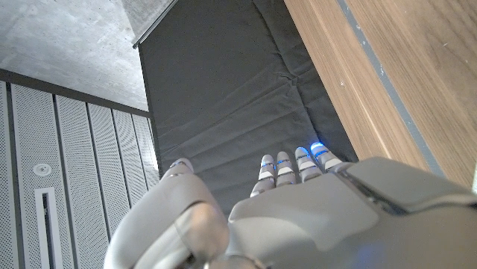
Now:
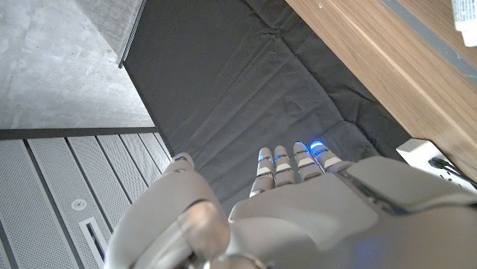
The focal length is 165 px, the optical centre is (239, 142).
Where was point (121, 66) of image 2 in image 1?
[135, 47]
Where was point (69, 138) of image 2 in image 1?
[57, 97]
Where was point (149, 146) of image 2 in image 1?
[138, 129]
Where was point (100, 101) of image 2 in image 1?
[103, 71]
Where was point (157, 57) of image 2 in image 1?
[174, 53]
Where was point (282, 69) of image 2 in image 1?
[290, 115]
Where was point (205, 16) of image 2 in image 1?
[231, 36]
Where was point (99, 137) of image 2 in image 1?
[90, 105]
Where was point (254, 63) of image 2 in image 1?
[265, 99]
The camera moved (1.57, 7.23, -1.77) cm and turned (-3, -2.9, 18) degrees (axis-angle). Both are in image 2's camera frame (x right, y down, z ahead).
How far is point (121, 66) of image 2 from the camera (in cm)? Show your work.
Match in image 1: (135, 47)
Lens distortion: small, but non-square pixels can throw off triangulation
Depth by eye ≈ 116.3 cm
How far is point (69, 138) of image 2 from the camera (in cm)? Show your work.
Match in image 1: (57, 97)
Lens distortion: small
Without the rotation = (57, 97) rotated by (3, 2.9, -18) degrees = (68, 145)
Parallax in y = 145 - 138 = 7 px, too small to triangulate
Depth by eye ≈ 126.9 cm
